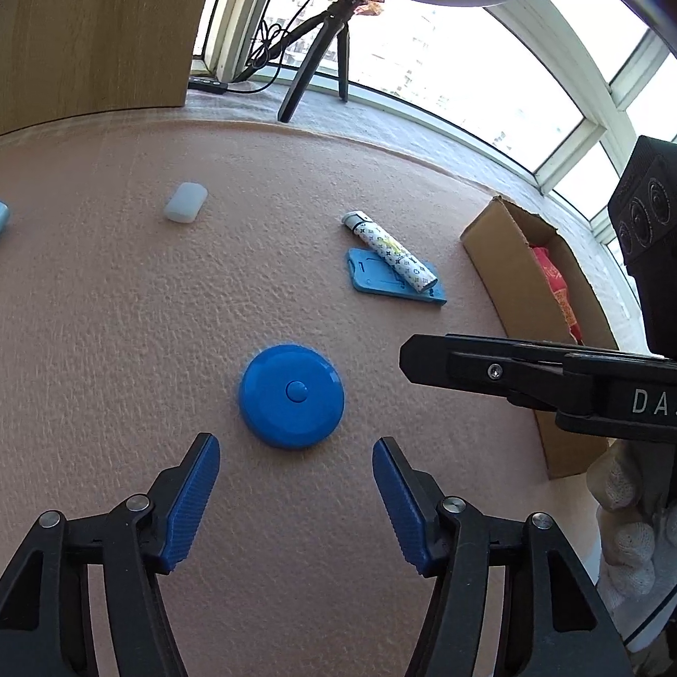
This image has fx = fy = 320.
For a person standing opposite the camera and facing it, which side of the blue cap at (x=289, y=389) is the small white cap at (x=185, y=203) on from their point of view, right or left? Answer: right
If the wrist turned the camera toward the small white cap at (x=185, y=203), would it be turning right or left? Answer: left
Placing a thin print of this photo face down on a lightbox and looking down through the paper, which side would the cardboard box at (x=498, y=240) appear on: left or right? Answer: left
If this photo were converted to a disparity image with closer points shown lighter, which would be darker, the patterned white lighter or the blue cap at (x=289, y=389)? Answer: the patterned white lighter
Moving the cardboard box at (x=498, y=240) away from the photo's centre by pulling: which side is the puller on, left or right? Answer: right
